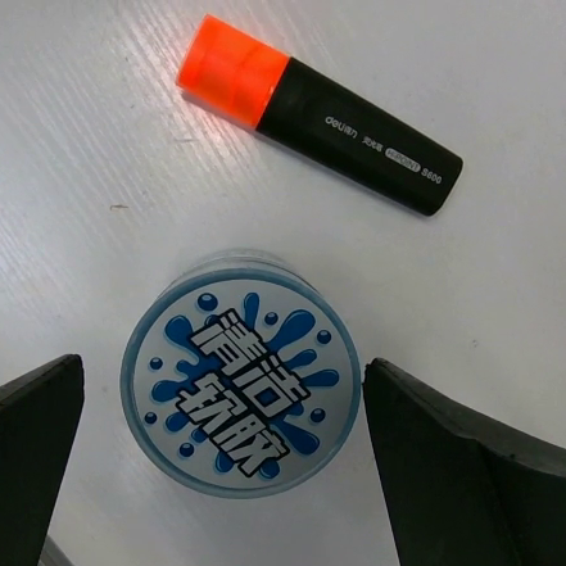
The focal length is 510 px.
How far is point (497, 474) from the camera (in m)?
0.072
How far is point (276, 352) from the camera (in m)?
0.130
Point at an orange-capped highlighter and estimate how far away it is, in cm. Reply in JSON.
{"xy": [236, 73], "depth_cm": 16.9}
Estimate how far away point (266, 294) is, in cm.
12.8
